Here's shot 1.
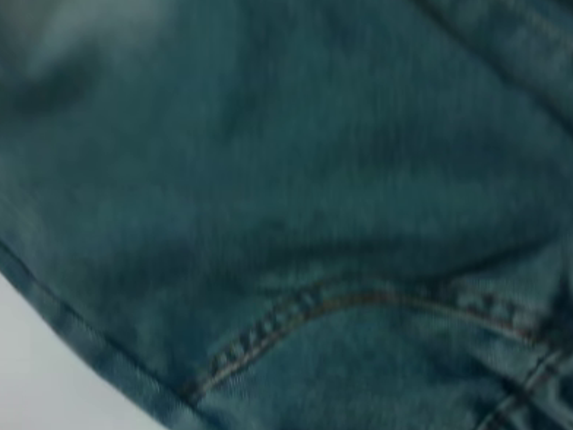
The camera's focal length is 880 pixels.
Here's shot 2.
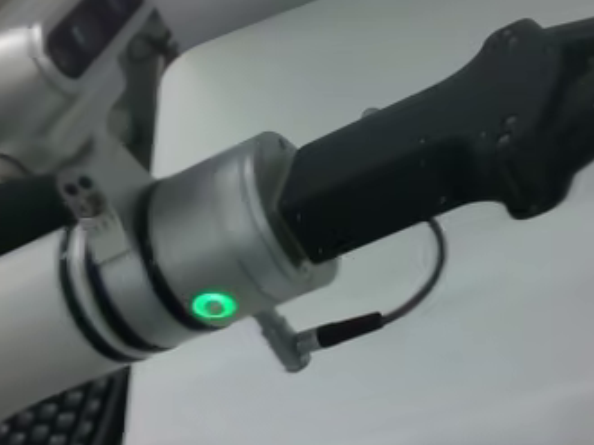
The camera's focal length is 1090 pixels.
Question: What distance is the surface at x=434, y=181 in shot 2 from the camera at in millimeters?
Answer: About 322 millimeters

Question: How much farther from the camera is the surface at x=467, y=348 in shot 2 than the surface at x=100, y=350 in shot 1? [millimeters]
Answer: 150 millimeters

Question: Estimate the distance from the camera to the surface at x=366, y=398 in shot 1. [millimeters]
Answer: About 267 millimeters

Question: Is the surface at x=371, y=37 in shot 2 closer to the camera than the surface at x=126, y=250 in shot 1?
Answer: Nope

